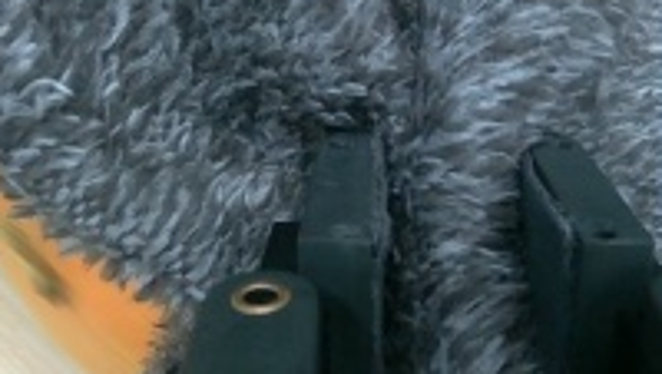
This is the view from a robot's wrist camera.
> Say the depth of the spot at pixel 326,94. [centimetres]
around 9.1 cm
> What depth would a depth sensor at the camera report for the spot at pixel 594,94 in centimetres?
around 8.9 cm
> Q: distance between the spot at pixel 594,94 and the spot at pixel 541,177 in centimetres?
around 1.6 cm
> distance from camera to the spot at pixel 279,143 in centimetres?
around 9.2 cm
